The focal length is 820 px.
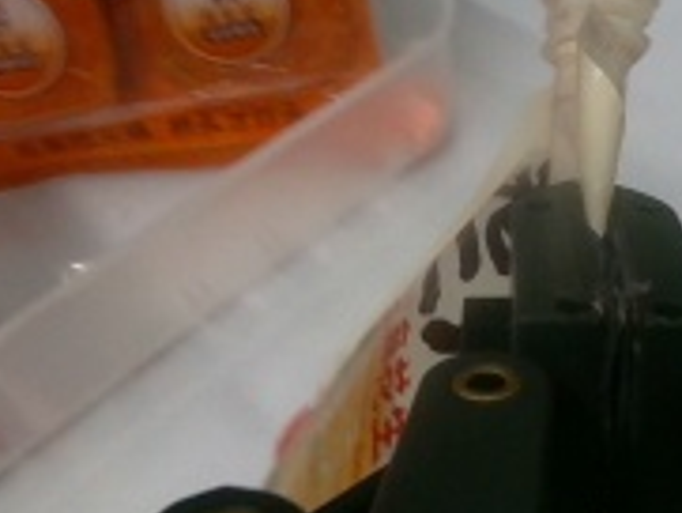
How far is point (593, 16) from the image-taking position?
3.54 inches

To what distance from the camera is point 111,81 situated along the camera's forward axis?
273 millimetres

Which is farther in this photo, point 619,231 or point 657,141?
point 657,141

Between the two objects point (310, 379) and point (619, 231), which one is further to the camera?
point (310, 379)

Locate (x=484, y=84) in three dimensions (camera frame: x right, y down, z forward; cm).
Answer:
(5.3, -6.3, 29.6)

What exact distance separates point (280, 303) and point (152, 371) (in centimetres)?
4.0

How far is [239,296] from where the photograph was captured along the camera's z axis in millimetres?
259

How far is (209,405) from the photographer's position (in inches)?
9.51

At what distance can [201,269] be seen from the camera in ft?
0.785

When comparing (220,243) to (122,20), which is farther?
(122,20)

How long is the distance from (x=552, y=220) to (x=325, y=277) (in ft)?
0.533

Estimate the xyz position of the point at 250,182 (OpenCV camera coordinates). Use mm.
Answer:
(-23, -20, 227)

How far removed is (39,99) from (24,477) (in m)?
0.114

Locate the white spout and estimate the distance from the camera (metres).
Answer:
(597, 50), 0.090 metres

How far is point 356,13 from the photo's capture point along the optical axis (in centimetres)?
26.5

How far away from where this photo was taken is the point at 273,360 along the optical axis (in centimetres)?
24.5

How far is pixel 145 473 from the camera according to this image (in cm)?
23.4

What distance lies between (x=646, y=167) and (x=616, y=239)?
178 mm

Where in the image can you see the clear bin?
[103, 314]
